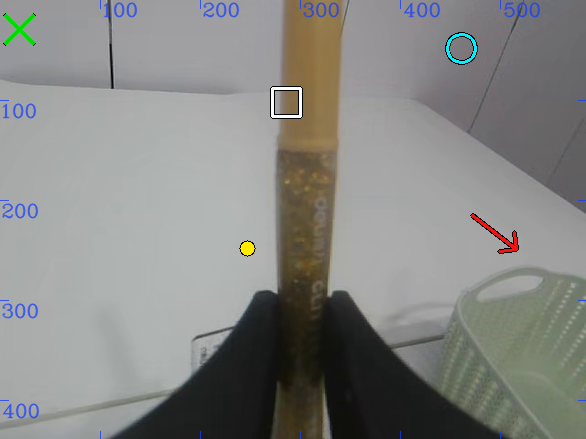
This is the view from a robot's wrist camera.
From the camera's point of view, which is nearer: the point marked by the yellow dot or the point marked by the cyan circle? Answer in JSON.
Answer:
{"estimate": "point marked by the yellow dot"}
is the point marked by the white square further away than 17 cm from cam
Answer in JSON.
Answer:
{"estimate": false}
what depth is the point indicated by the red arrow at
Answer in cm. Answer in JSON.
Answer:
{"estimate_cm": 54.2}
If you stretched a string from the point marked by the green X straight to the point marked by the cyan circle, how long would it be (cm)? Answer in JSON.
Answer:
{"estimate_cm": 80.8}
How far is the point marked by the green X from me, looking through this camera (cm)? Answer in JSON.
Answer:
{"estimate_cm": 68.3}
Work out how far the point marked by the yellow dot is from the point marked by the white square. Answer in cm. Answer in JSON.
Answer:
{"estimate_cm": 36.3}
